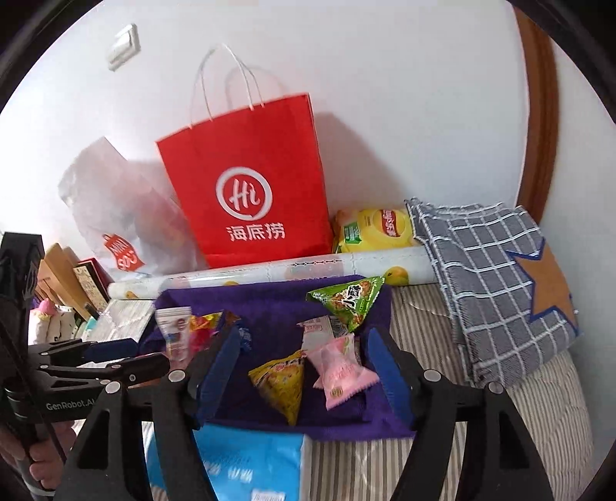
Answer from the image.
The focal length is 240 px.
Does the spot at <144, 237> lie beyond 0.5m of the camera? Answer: No.
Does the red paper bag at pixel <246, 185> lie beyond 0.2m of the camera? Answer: Yes.
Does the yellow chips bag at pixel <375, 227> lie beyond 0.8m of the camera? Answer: No.
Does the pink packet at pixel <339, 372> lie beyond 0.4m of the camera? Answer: No.
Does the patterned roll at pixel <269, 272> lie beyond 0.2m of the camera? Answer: Yes.
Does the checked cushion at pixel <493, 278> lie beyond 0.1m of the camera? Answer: Yes.
